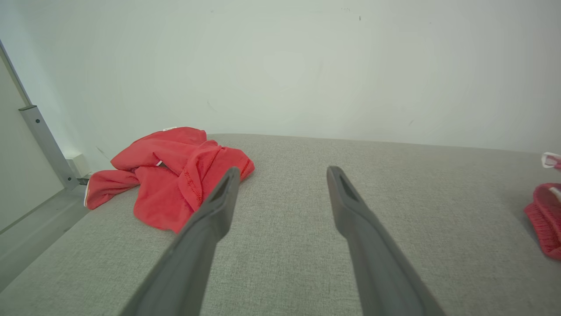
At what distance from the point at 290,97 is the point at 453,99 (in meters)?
0.43

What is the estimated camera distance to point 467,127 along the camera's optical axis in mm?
561

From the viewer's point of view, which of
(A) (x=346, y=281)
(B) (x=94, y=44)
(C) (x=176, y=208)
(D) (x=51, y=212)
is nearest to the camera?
(A) (x=346, y=281)

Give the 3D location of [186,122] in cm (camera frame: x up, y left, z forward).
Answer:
(14.2, 29.4, 66.2)

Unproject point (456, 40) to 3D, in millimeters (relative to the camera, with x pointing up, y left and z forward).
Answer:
(300, -414, 475)

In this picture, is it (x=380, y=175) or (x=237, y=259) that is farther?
(x=380, y=175)

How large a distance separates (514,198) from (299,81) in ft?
1.59

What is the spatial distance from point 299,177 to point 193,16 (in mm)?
518

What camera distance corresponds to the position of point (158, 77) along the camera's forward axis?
2.004ft

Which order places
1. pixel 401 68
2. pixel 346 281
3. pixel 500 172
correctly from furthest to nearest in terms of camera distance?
pixel 401 68 > pixel 500 172 > pixel 346 281

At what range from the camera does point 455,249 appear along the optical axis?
21.2 centimetres

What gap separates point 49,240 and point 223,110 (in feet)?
2.33

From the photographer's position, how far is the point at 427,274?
0.19 m

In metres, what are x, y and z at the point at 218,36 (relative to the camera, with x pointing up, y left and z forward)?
(0.342, 0.161, 0.540)

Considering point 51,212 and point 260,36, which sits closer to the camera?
point 260,36

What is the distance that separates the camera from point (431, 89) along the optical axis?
532 mm

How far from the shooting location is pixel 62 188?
724mm

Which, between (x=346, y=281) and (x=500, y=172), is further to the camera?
(x=500, y=172)

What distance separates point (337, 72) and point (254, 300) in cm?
53.9

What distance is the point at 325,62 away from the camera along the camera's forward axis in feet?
1.76

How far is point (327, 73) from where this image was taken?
547 mm

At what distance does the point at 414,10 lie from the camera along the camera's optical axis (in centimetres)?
46.1

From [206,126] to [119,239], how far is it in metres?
0.47
